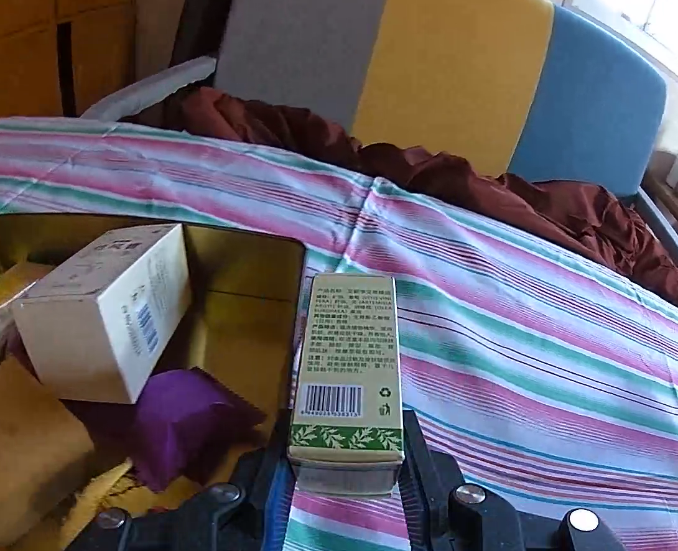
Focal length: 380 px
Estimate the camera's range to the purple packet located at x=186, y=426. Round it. 5 in
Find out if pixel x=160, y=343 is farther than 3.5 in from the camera yes
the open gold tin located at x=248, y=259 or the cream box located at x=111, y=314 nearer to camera the cream box
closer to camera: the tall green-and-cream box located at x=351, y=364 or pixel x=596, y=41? the tall green-and-cream box located at x=351, y=364
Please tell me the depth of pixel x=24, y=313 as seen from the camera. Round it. 5 in
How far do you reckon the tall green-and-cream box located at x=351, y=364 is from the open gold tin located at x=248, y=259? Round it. 5 in
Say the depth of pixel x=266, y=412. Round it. 7 in
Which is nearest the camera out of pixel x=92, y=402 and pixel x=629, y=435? pixel x=92, y=402
